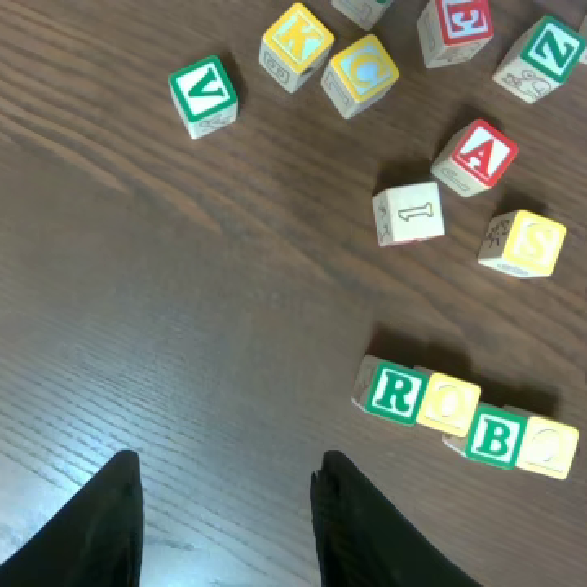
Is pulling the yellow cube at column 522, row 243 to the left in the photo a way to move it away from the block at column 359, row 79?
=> no
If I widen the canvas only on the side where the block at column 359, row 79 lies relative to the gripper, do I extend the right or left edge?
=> right
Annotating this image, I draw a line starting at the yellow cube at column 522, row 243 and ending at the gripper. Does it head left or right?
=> left
